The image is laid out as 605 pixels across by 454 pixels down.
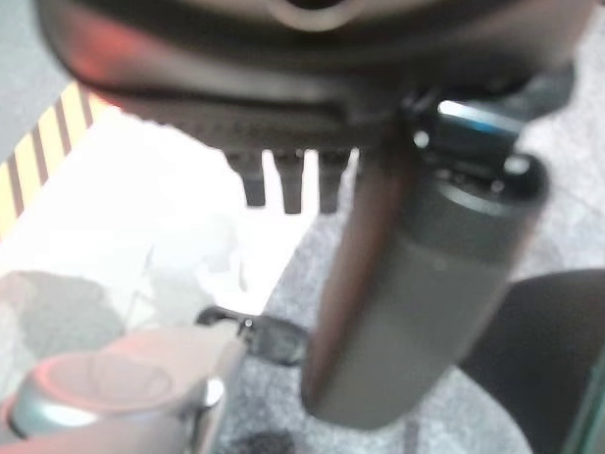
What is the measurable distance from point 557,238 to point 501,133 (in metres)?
0.757

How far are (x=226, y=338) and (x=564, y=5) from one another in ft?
0.894

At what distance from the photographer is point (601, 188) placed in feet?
2.151

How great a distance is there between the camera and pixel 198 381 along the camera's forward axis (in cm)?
16.6

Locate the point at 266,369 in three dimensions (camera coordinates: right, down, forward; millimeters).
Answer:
(-57, 225, 466)

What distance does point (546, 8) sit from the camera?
0.036 meters

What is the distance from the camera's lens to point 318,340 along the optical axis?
0.086 metres

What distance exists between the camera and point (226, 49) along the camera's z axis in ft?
0.143

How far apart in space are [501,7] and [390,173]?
0.091 ft

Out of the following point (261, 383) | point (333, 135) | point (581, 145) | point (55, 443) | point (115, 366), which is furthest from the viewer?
point (581, 145)

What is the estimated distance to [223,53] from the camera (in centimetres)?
4.4

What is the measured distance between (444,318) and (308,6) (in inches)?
2.31

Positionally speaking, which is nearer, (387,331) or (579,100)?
(387,331)

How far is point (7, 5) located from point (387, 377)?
851 millimetres

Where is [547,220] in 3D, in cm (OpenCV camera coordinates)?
(52.1, -1.4, 61.1)

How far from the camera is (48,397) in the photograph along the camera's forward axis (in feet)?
0.381

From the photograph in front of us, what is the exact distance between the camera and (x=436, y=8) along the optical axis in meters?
0.038

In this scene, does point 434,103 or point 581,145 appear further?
point 581,145

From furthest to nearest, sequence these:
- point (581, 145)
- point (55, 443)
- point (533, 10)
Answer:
point (581, 145) > point (55, 443) > point (533, 10)

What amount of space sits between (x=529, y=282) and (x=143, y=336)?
0.366 meters

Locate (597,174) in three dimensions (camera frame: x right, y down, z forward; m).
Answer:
(0.684, -0.123, 0.660)

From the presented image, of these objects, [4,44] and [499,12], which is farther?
[4,44]

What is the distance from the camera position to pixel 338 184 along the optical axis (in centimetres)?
15.2
